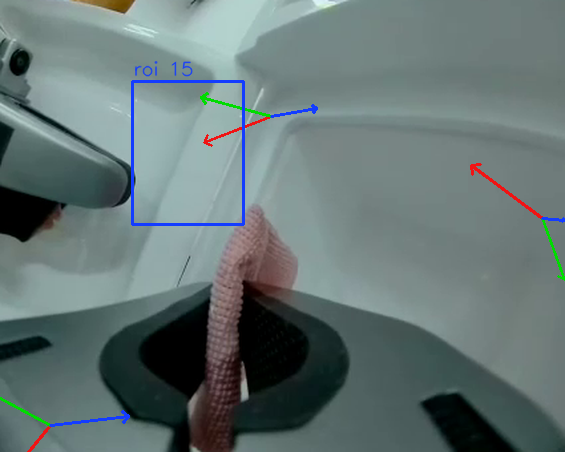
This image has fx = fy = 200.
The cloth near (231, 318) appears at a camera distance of 3.4 inches.
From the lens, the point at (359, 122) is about 3.9 inches away.
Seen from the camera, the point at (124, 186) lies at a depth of 2.9 inches.
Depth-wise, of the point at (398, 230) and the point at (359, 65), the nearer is the point at (359, 65).
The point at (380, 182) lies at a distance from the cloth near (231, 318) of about 6.1 inches.
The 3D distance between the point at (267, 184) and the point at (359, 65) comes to 3.5 inches.
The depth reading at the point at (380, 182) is 6.7 inches.
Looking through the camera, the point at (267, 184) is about 5.2 inches away.
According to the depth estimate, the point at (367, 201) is 8.6 inches from the camera.
